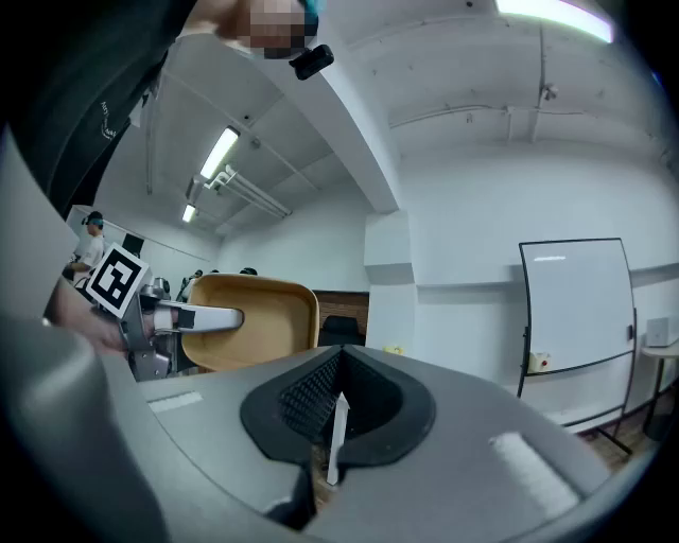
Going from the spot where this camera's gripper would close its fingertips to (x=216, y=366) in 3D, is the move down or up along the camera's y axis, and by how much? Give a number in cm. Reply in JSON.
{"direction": "down", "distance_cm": 7.4}

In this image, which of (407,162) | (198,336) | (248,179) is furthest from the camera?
(248,179)

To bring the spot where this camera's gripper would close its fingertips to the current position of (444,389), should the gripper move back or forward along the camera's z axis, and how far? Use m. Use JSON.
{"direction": "back", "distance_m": 0.056}

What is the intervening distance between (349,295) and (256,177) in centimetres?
256.5

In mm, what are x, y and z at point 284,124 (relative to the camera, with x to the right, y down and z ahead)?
(-684, -1751, 1516)

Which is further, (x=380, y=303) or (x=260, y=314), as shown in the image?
(x=380, y=303)

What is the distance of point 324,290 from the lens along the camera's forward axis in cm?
185.2

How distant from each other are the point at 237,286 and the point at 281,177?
9.392 feet

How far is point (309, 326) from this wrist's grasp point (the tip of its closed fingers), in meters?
0.100

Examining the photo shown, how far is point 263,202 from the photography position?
8.767 ft

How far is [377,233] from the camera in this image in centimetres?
142.4

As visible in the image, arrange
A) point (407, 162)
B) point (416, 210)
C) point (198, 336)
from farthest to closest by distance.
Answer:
point (407, 162) > point (416, 210) > point (198, 336)

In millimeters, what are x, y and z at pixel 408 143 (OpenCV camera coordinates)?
(836, -1520, 1591)

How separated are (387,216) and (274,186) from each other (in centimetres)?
228.1

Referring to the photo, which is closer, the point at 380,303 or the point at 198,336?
the point at 198,336

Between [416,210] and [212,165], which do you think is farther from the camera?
[212,165]

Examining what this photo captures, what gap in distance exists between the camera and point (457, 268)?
1109mm

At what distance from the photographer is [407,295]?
1252mm

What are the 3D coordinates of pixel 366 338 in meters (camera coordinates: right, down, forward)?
(0.227, 0.631, 1.335)

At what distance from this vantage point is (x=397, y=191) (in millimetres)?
1391

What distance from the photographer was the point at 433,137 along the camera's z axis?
1.415 m

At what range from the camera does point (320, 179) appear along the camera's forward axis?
7.941ft

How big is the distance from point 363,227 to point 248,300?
1.740m

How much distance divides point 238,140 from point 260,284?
2703mm

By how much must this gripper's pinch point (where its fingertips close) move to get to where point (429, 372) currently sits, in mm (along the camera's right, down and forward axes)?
(51, -1, -41)

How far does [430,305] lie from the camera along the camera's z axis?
1.284 m

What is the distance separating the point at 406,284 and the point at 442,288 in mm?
345
